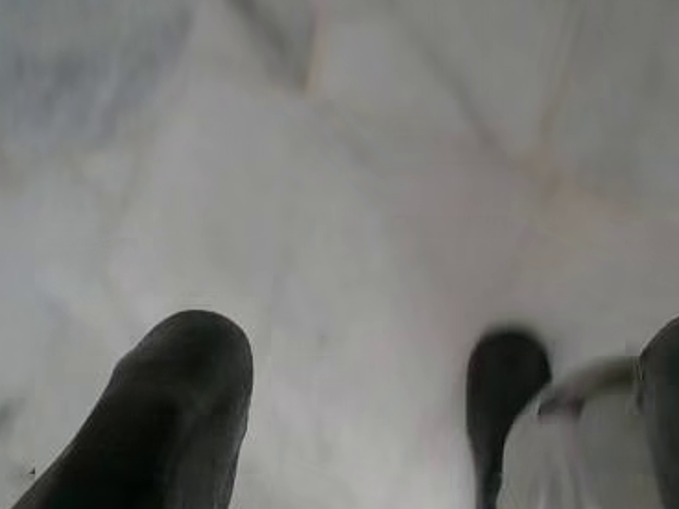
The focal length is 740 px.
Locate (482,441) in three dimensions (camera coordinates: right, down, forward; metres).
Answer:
(0.112, 0.146, 0.561)

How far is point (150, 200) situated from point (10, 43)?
0.168 m

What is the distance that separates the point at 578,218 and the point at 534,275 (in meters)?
0.057

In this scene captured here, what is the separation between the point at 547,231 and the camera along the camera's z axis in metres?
0.591

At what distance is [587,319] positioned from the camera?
587mm

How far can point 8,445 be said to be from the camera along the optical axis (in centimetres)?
65.3

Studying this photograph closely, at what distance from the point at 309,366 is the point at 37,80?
1.054ft

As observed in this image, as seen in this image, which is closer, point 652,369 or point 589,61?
point 652,369

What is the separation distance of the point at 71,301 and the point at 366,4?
34.5cm

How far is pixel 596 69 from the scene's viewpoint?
585 millimetres

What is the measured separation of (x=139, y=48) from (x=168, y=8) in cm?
4.0

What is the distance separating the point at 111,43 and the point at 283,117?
0.151m

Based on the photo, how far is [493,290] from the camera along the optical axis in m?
0.597

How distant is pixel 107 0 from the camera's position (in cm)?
62.5

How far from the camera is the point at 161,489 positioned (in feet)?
0.216

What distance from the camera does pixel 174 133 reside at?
0.625 meters

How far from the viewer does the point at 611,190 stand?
23.01 inches

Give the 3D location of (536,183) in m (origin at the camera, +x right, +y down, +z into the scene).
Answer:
(0.159, -0.056, 0.592)

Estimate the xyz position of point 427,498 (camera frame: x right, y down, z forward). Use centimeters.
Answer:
(7.4, 20.4, 59.7)

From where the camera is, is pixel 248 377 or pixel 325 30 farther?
pixel 325 30
